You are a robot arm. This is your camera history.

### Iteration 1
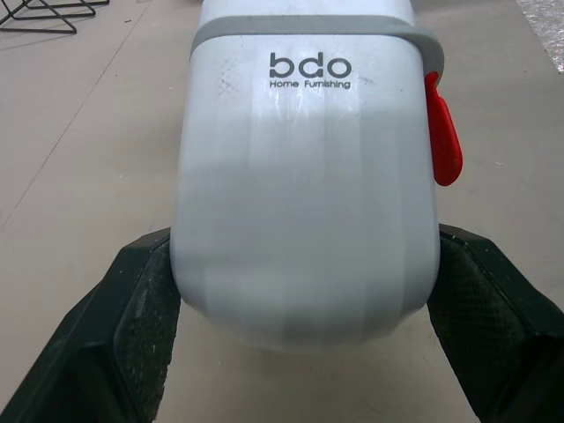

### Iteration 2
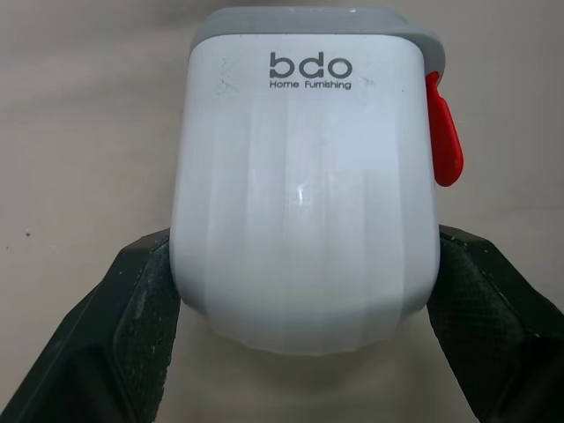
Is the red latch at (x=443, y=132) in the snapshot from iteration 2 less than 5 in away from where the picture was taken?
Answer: Yep
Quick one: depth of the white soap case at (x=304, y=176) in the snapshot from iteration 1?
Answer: Looks like 2.8 in.
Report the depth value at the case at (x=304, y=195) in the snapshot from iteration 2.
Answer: It's roughly 2.8 in from the lens.
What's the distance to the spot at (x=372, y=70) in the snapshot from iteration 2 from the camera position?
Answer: Its depth is about 3.2 in.
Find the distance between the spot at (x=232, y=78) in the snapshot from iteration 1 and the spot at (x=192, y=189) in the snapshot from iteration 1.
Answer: It's about 1.1 in.
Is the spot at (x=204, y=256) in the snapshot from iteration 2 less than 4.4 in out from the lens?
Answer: Yep
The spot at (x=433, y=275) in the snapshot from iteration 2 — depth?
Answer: The spot at (x=433, y=275) in the snapshot from iteration 2 sits about 2.8 in away.
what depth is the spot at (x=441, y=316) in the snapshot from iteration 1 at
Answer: Close to 3.2 in.
